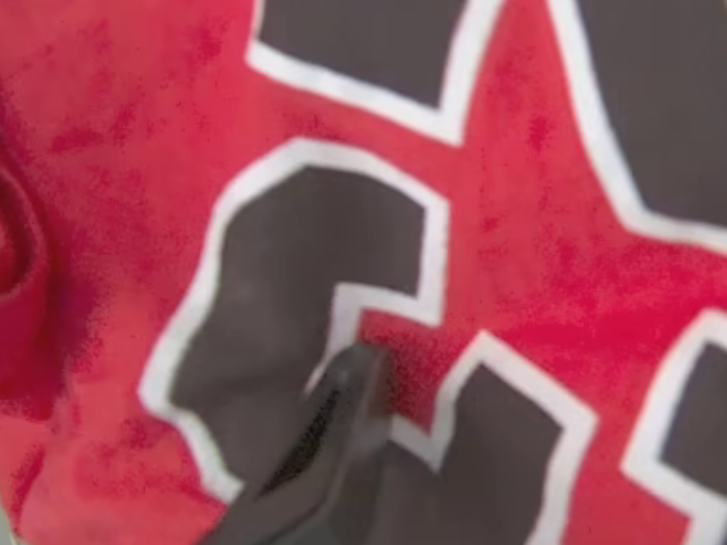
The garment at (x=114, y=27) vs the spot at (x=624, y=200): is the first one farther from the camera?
Yes
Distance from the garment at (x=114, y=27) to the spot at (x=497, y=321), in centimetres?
~7.0 centimetres
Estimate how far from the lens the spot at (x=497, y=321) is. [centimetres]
~9.4 centimetres
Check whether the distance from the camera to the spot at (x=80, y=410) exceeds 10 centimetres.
Yes
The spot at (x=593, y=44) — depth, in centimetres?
~8.1 centimetres
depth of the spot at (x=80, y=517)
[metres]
~0.151 metres
